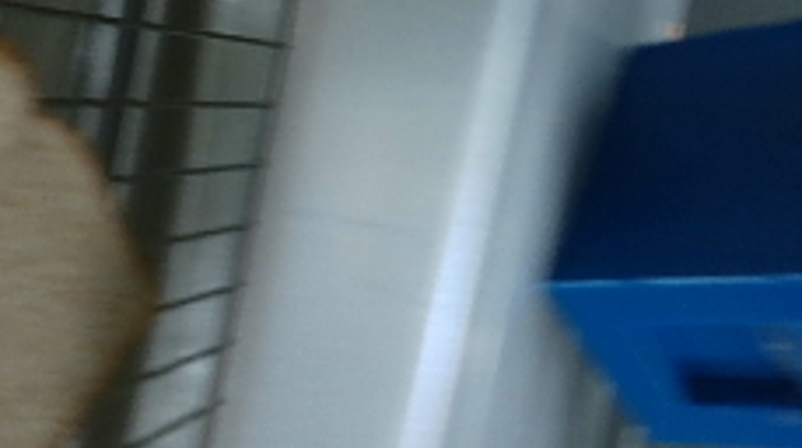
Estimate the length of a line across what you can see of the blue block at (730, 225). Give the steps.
Actual span ≈ 6.3 cm
Edges: (713, 36), (750, 447)
Span in the image = √((750 − 713)² + (447 − 36)²) = 413 px
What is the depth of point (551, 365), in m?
0.170
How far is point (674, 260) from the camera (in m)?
0.140
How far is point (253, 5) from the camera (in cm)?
34.0
